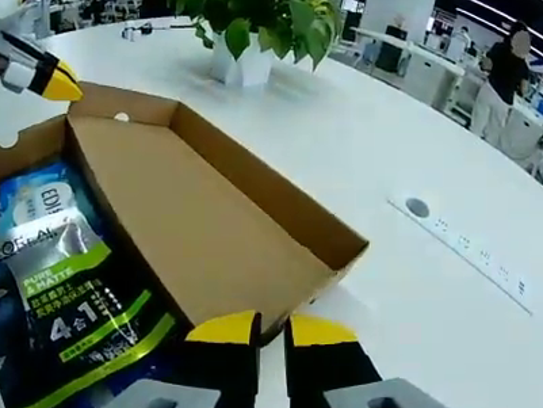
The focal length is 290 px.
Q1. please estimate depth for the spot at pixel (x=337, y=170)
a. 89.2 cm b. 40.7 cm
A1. b.

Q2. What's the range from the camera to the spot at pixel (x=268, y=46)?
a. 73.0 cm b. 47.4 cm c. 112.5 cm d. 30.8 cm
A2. b.

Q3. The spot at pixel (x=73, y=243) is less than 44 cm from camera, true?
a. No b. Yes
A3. b.

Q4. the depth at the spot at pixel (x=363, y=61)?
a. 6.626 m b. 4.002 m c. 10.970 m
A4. b.

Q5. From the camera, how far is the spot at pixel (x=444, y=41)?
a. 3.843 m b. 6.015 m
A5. a.

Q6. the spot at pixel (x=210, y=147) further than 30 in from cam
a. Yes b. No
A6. b.

